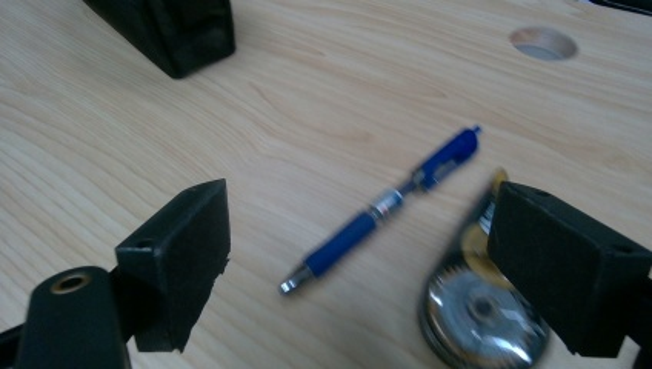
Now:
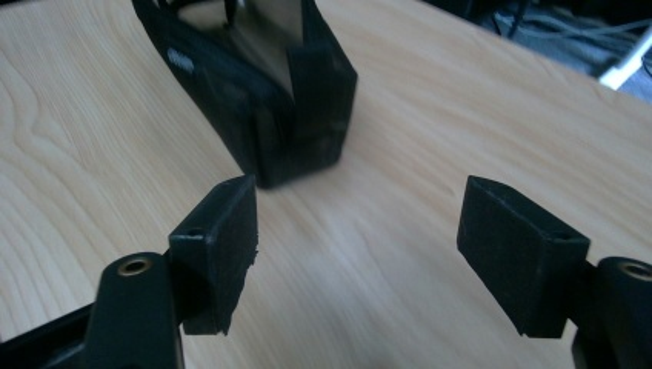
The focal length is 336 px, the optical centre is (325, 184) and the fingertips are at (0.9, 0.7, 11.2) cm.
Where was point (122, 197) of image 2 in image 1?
[63, 104]
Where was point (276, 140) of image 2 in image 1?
[171, 23]
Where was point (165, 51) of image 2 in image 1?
out of view
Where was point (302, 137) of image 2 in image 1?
[191, 24]
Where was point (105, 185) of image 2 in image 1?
[46, 100]
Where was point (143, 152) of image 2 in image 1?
[73, 75]
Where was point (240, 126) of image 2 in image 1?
[140, 15]
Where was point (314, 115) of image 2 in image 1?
[195, 1]
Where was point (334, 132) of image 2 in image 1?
[220, 21]
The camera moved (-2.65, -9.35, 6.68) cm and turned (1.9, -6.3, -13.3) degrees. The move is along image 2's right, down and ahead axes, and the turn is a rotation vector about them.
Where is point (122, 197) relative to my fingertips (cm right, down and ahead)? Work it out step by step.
In image 1: (63, 104)
Lens distortion: small
Without the rotation = (63, 104) rotated by (-1.9, 6.3, 13.3) degrees = (141, 71)
Parallax in y = 71 - 197 = -126 px
Pixels from centre = 71 - 184 = -113 px
Depth = (focal length * move down - pixels from centre * move ahead) / parallax = (336 * (-9.35) - (-113) * 6.68) / (-126) = (-3141.6 - (-754.84)) / (-126) = -2386.76 / (-126) = 18.9 cm
Right of the camera ≈ -11.6 cm
Down from the camera ≈ 0.8 cm
From the fingertips = (right, down, depth) - fingertips = (-11.6, 0.8, 18.9) - (0.9, 0.7, 11.2) = (-12.5, 0.1, 7.7) cm
Would closing now pinch that exact spot? no
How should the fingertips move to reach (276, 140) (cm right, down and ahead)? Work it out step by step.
In image 1: (171, 23)
Lens distortion: small
Without the rotation = (171, 23) rotated by (-1.9, 6.3, 13.3) degrees = (253, 17)
Parallax in y = 17 - 140 = -123 px
Pixels from centre = 17 - 184 = -167 px
Depth = (focal length * move down - pixels from centre * move ahead) / parallax = (336 * (-9.35) - (-167) * 6.68) / (-123) = (-3141.6 - (-1115.56)) / (-123) = -2026.04 / (-123) = 16.5 cm
Right of the camera = (x - centre x) * depth / focal length = (276 - 325) * 16.5 / 336 = -2.4 cm
Down from the camera = (y - centre y) * depth / focal length = (140 - 184) * 16.5 / 336 = -2.2 cm
From the fingertips = (right, down, depth) - fingertips = (-2.4, -2.2, 16.5) - (0.9, 0.7, 11.2) = (-3.3, -2.9, 5.3) cm
Would closing now pinch that exact spot? no
